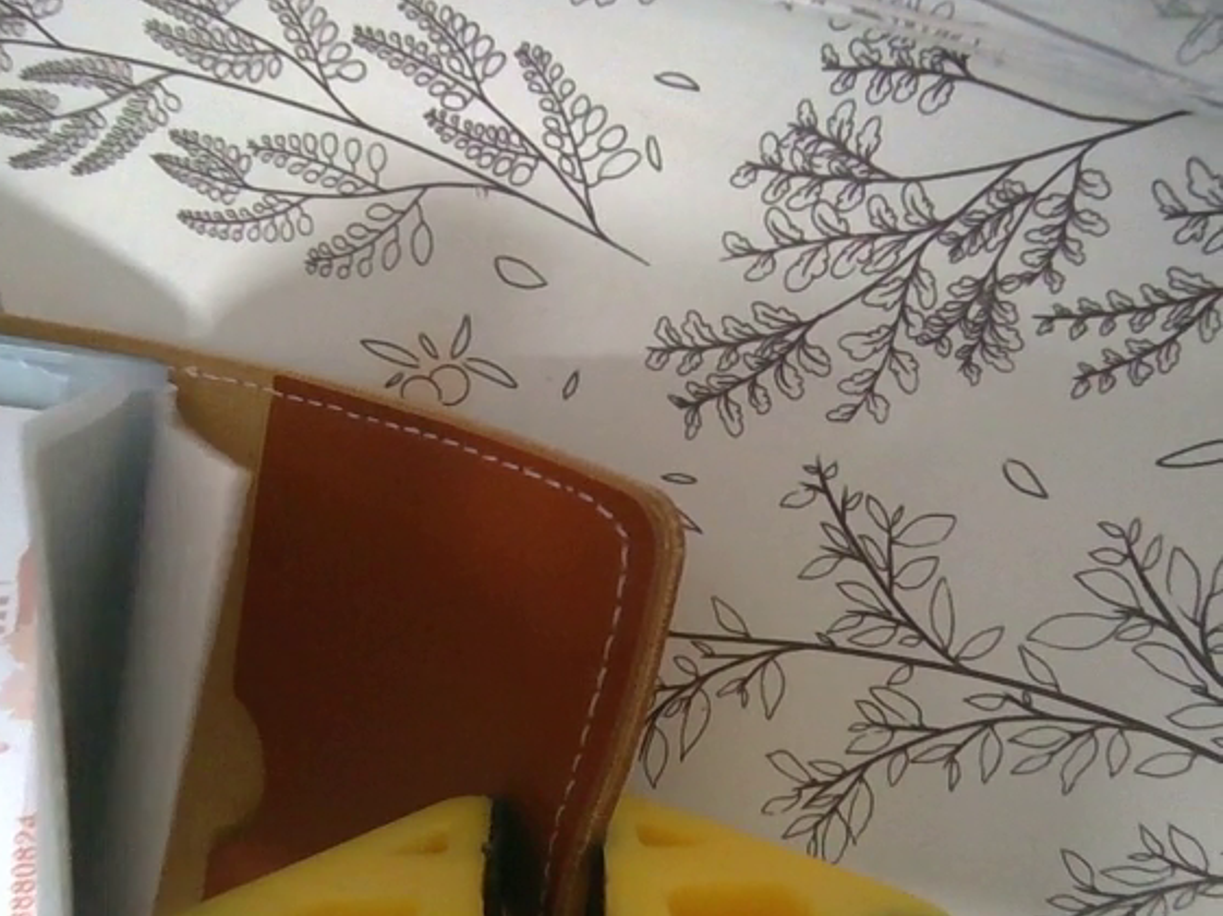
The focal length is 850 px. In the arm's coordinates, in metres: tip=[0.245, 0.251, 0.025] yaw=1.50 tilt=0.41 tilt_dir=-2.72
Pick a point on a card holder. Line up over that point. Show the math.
Card holder: pixel (417, 620)
Spot straight below the gripper: (542, 834)
Error right in the image ~ -0.015 m
Error up in the image ~ 0.023 m
Image right, in the arm's axes = (cos(yaw), sin(yaw)) = (cos(1.50), sin(1.50)) = (0.071, 0.997)
Image up, in the arm's axes = (-sin(yaw), cos(yaw)) = (-0.997, 0.071)
Move = error right * image right + error up * image up = -0.015 * (0.071, 0.997) + 0.023 * (-0.997, 0.071) = (-0.024, -0.013) m
Goal = tip + move = (0.245, 0.251) + (-0.024, -0.013) = (0.221, 0.238) m
Distance to move = sqrt((-0.024)**2 + (-0.013)**2) = 0.027 m
Lined up before the move (within 0.02 m)? 0.027 >= 0.02, so no
